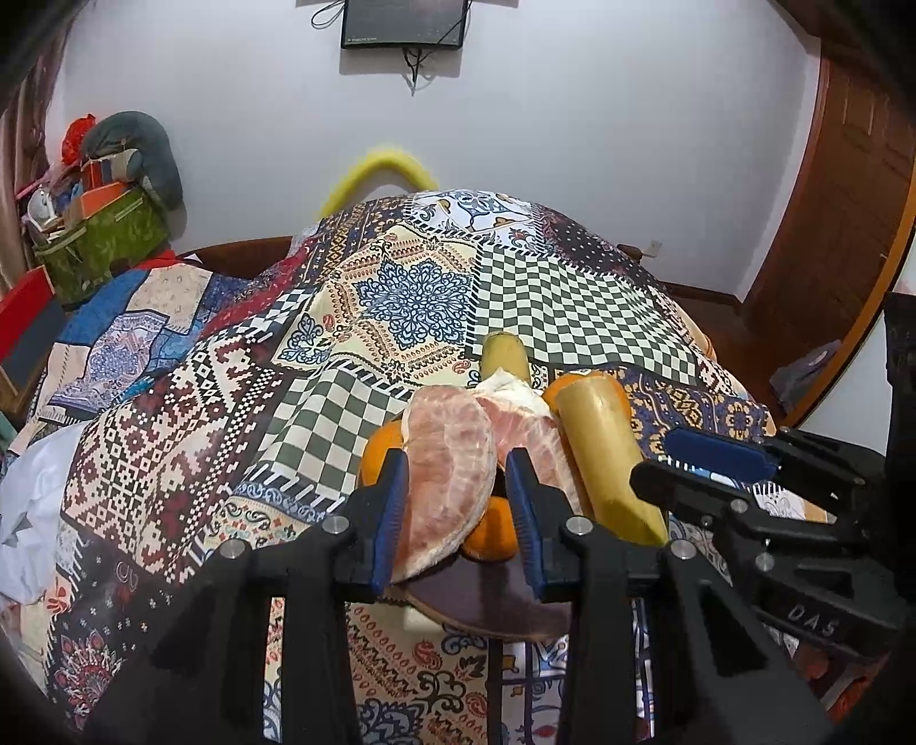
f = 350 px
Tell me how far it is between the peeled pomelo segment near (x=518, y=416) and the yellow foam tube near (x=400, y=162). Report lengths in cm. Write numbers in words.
one hundred twenty-one centimetres
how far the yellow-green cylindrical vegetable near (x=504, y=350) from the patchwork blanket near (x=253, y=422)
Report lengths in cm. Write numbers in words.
nineteen centimetres
